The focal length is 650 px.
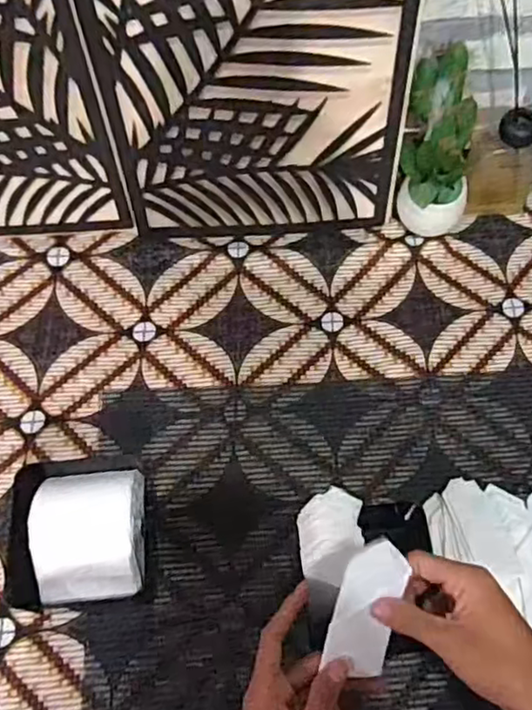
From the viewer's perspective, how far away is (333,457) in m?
0.673

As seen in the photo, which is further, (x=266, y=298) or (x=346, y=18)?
(x=266, y=298)

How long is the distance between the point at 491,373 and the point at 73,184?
50.7cm

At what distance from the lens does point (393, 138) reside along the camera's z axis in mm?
711

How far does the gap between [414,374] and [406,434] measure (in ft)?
0.238

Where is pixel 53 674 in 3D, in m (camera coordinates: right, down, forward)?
(-0.191, 0.288, 0.582)

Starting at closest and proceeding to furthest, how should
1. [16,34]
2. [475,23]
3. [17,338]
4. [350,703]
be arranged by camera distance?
[350,703], [16,34], [475,23], [17,338]

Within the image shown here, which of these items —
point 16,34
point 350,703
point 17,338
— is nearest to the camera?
point 350,703

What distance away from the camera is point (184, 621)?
0.598 metres

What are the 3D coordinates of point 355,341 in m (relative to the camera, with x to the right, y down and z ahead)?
(0.102, -0.014, 0.739)

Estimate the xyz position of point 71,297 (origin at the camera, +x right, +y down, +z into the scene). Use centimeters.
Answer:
(-22.2, -6.4, 77.6)

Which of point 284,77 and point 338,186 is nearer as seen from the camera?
point 284,77

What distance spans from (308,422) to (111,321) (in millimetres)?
254

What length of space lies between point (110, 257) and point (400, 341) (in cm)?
35.6

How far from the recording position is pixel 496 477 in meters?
0.657

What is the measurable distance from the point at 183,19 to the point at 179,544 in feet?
1.584

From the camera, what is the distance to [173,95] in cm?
66.7

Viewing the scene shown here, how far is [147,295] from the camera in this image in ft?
2.545

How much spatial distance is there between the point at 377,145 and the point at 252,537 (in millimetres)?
435

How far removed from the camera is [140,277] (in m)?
0.787

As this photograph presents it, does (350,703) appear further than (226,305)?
No

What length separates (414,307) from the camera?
75.8cm

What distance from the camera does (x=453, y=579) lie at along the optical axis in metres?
0.423
